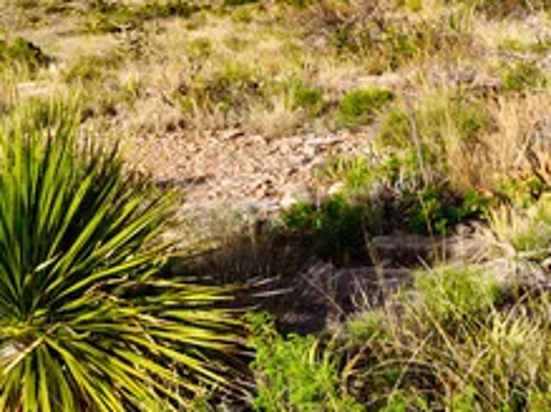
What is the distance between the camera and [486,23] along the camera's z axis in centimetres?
1263

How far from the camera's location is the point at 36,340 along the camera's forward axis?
319 centimetres

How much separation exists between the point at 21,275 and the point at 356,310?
1523mm

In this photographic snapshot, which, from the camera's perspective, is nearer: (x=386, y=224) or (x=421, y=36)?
(x=386, y=224)

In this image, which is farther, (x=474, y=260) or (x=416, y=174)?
(x=416, y=174)

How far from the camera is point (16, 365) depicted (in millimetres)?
3146

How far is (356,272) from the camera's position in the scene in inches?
177

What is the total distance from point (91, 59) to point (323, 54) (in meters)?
3.07

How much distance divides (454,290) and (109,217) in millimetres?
1414

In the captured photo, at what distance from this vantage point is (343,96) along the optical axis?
801cm

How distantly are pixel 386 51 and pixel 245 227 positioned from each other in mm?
5411

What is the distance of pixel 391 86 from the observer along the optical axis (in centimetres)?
842

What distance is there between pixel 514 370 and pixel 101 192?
1.70 m

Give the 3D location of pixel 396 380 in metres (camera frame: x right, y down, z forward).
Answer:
(0.42, 0.61, 3.22)

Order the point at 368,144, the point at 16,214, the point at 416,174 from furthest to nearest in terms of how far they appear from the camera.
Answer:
the point at 368,144 > the point at 416,174 > the point at 16,214

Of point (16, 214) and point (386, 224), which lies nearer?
point (16, 214)

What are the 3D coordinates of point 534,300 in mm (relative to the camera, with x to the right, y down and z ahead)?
(1071, 386, 3856)

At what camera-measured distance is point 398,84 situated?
8.47 meters

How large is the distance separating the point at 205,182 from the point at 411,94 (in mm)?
2331

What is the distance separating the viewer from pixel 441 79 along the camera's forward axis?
781 cm

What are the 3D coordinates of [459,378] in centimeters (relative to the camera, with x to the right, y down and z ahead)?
(58, 55, 296)

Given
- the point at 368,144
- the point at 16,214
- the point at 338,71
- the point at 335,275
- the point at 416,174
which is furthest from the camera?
the point at 338,71

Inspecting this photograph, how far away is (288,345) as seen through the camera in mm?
2844
